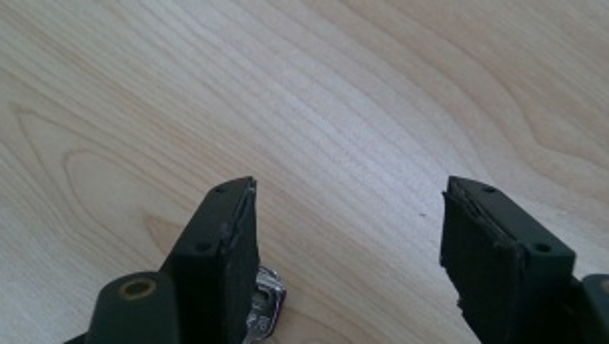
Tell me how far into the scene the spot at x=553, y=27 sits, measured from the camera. The camera is 0.183 meters from the spot at x=553, y=27.
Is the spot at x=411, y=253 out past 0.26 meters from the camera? no
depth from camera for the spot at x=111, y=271 0.166 meters or so.
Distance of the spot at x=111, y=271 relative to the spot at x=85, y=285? They're about 0.011 meters apart.
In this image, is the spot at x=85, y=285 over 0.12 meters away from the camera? yes
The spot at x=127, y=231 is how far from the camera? I'd estimate 0.169 meters.
